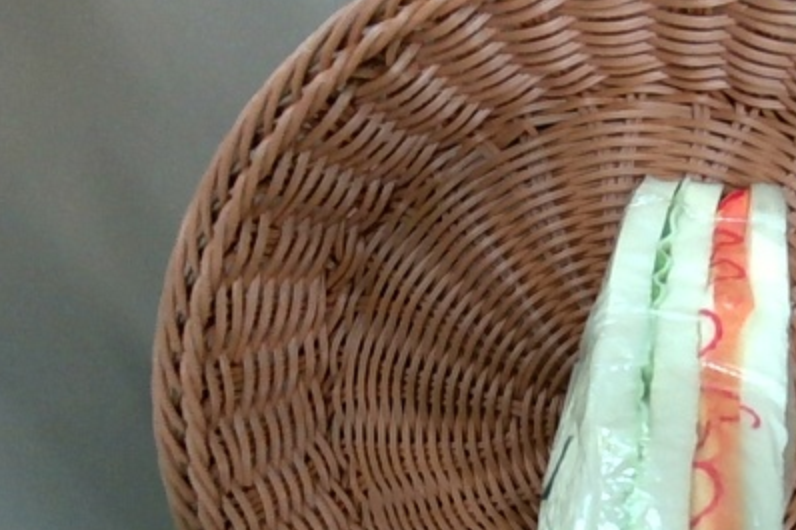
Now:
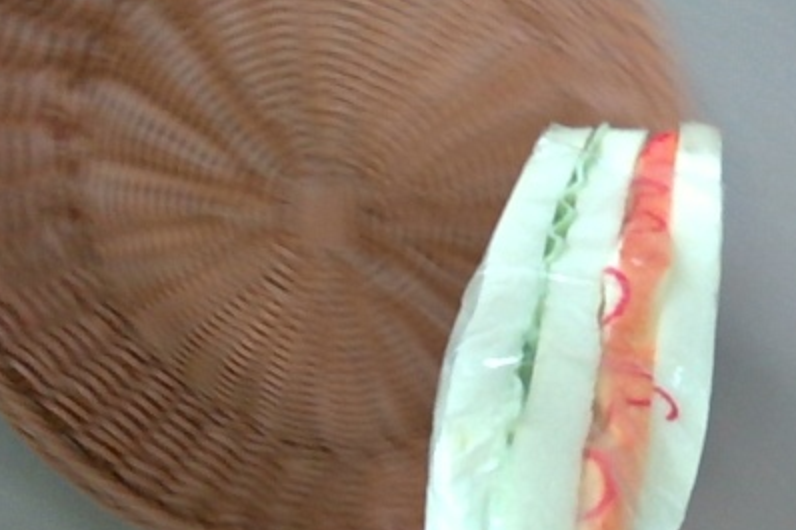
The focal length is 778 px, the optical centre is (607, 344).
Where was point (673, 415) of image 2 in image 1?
moved
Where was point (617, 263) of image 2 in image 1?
moved
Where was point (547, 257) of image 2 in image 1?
moved
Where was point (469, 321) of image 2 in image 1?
moved
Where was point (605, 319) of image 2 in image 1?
moved
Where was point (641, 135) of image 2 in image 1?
moved
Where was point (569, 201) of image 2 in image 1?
moved
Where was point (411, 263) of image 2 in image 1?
hidden
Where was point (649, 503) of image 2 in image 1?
moved
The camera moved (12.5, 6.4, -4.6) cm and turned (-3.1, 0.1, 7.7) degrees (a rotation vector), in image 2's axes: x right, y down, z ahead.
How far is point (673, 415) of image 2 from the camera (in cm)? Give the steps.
In image 1: it moved, so can't triangulate
Depth: about 14.0 cm
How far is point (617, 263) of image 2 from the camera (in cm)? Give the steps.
In image 1: it moved, so can't triangulate
Depth: about 15.2 cm
